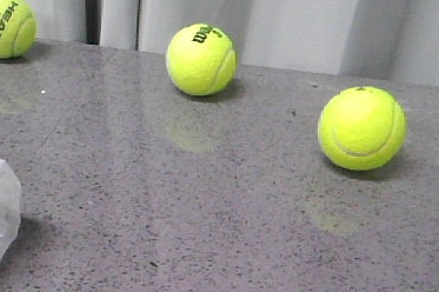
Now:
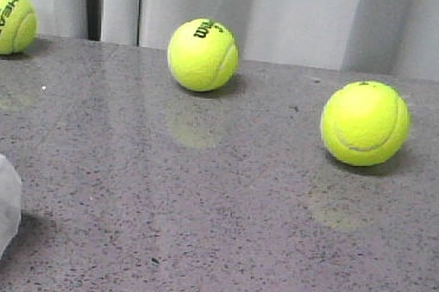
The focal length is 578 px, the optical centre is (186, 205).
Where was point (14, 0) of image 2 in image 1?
[14, 5]
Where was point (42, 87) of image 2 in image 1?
[42, 91]
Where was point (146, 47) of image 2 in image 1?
[145, 52]
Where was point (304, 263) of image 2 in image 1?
[301, 266]
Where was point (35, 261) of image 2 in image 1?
[35, 265]
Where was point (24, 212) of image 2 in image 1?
[23, 216]
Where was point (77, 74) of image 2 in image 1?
[76, 78]
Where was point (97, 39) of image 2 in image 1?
[96, 43]
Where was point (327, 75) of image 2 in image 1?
[325, 80]
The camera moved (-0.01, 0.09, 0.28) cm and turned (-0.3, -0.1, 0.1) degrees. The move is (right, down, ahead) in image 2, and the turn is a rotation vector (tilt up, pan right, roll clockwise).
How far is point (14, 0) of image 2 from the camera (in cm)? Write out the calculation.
Match in image 1: (14, 5)
Lens distortion: small
Corrected for the turn = (14, 5) rotated by (0.3, 0.1, -0.1) degrees = (14, 2)
Disparity in y = 2 − 0 = 2 px, too small to triangulate
Depth ≈ 58.7 cm
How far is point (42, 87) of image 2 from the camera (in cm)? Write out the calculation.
Match in image 1: (42, 91)
Lens distortion: small
Corrected for the turn = (42, 91) rotated by (0.3, 0.1, -0.1) degrees = (43, 88)
Disparity in x = 43 − 42 = 1 px, too small to triangulate
Depth ≈ 56.3 cm
